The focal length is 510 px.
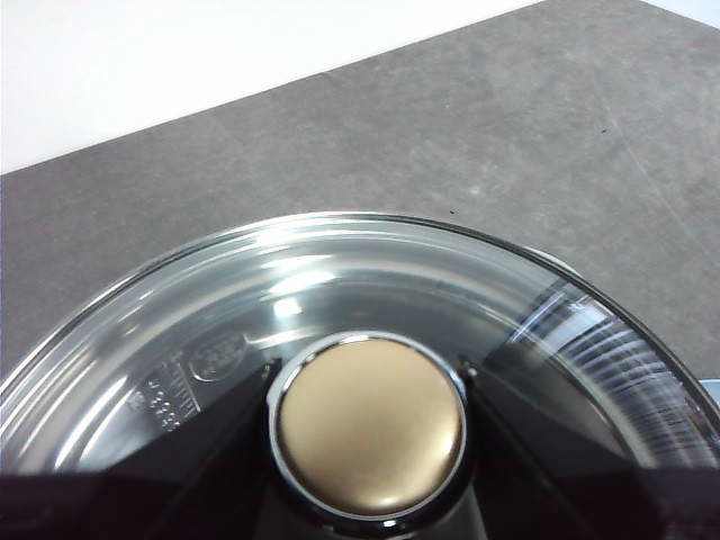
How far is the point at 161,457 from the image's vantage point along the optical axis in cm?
8.3

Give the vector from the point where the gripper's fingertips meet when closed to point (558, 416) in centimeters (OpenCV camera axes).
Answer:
(5.9, 1.9, 2.8)

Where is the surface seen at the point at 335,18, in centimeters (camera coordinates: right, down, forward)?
(-3.9, -30.4, 61.8)

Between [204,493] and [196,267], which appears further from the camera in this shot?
[196,267]

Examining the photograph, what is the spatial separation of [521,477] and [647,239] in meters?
0.418

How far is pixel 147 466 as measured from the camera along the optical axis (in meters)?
0.080

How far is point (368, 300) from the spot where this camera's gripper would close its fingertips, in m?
0.054

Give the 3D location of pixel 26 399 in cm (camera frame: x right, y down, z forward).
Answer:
(-9.9, 3.8, 14.9)

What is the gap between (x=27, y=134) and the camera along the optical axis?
1.641ft

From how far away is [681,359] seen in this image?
35.9cm

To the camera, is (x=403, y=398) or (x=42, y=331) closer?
(x=403, y=398)

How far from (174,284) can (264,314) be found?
3.2 cm

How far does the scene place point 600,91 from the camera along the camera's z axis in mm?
610

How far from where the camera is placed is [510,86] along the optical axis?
0.618 metres

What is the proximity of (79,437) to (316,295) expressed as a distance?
0.084m

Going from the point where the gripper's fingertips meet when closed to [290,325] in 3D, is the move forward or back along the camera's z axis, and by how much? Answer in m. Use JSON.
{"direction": "forward", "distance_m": 0.048}

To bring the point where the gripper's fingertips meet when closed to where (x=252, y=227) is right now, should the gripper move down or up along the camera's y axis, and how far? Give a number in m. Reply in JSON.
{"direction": "up", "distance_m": 0.043}

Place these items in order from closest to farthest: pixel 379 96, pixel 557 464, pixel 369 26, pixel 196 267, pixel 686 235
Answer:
1. pixel 557 464
2. pixel 196 267
3. pixel 686 235
4. pixel 379 96
5. pixel 369 26

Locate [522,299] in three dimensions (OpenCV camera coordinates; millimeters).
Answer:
(53, 10, 176)

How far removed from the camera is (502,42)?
69.9 cm

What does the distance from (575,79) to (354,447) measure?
0.645 metres

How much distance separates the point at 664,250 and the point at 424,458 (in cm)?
41.1

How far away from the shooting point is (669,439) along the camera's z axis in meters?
0.146

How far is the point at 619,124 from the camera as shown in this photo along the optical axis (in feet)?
1.843

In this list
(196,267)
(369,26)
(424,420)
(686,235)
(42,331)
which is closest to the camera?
(424,420)

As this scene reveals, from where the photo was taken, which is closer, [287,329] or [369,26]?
[287,329]

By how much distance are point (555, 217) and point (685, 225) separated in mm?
112
